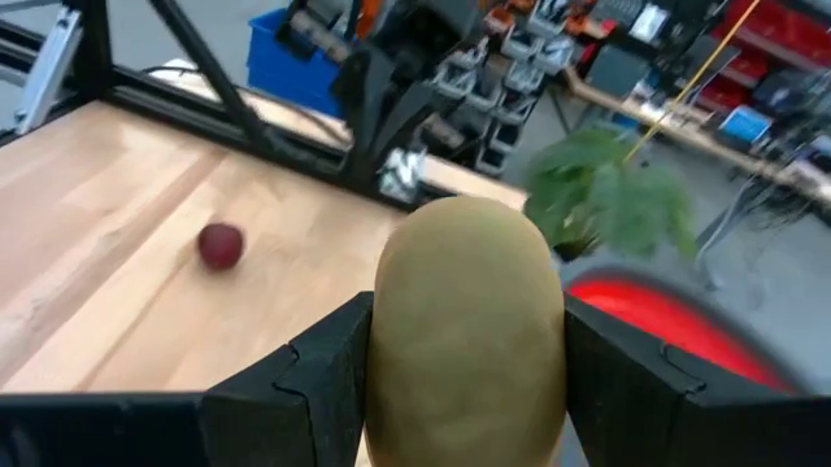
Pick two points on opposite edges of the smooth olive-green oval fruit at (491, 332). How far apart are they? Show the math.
Physical size ≈ 4.1 cm
Endpoints: (370, 332), (562, 332)
Apparent size = 562 − 370 = 192 px
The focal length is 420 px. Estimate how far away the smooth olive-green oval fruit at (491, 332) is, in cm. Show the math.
Distance = focal length × physical size / apparent size = 420 × 4.1 / 192 = 9.0 cm
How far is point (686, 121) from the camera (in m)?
2.199
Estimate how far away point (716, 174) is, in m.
4.515
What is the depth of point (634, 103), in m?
2.063
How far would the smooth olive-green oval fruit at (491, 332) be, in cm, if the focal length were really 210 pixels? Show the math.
Distance = focal length × physical size / apparent size = 210 × 4.1 / 192 = 4.5 cm
